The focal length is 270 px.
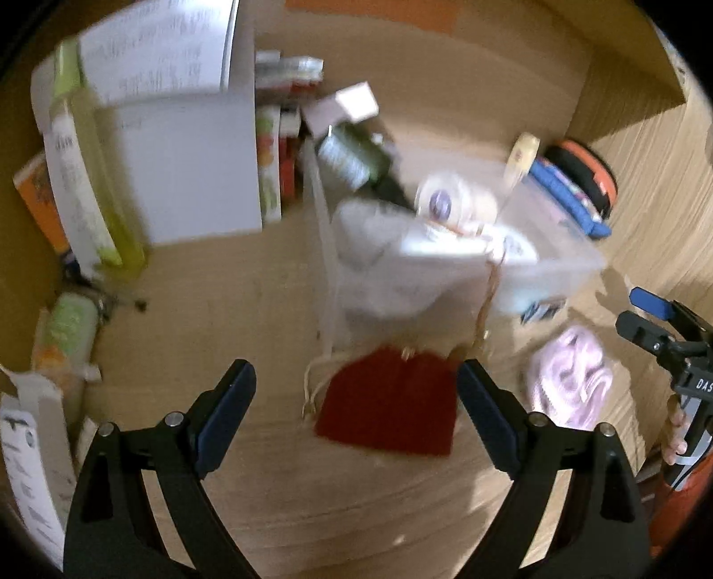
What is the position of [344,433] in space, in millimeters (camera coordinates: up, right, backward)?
(-81, -7, -138)

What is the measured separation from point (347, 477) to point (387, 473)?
2.3cm

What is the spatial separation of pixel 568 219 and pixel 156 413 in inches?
15.32

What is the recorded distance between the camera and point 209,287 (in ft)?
0.640

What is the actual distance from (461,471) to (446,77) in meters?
0.424

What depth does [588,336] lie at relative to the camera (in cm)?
17.9

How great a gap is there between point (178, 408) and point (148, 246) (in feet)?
0.552

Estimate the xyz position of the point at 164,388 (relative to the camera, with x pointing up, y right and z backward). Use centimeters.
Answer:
(-6.6, -12.6, -13.9)

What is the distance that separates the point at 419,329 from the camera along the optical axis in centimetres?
18.5

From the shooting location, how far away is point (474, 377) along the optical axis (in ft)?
0.297

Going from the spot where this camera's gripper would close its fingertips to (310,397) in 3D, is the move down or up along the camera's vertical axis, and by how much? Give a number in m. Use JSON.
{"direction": "down", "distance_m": 0.031}

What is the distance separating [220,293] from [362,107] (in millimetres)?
216

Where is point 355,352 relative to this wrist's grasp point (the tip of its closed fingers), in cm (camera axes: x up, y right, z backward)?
(-0.8, -0.1, -4.9)

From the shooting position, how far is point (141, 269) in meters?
0.193

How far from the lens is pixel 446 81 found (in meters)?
0.278

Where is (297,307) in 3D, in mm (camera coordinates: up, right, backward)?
(-14, -43, -195)

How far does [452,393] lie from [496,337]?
0.086 m

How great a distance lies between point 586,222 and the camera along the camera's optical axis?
288mm

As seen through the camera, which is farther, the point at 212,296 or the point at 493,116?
the point at 493,116

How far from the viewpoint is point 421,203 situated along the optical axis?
9.95 inches

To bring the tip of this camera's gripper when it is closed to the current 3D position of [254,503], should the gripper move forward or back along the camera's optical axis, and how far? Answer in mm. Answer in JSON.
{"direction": "back", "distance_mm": 22}

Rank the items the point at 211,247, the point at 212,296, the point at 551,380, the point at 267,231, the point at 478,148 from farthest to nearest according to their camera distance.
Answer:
the point at 478,148 → the point at 267,231 → the point at 211,247 → the point at 212,296 → the point at 551,380

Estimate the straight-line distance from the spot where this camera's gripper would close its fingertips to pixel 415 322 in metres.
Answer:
0.059

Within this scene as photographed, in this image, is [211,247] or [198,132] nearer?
[198,132]

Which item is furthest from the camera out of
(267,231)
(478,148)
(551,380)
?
(478,148)

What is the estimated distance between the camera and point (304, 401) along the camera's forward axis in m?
0.153

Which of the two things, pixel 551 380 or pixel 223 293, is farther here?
pixel 223 293
